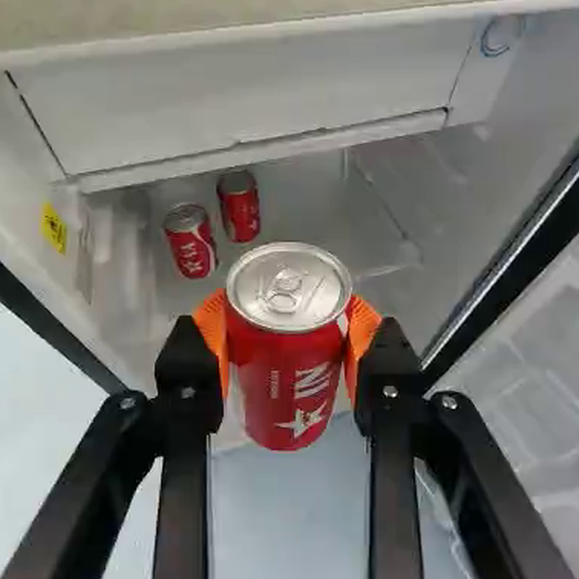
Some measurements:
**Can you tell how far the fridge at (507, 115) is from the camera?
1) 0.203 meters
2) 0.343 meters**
2

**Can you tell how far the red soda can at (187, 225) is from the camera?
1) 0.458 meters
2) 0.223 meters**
1

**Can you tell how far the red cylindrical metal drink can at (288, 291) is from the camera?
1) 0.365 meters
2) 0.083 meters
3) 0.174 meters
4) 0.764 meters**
3

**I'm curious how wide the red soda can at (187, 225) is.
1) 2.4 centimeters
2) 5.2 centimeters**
2

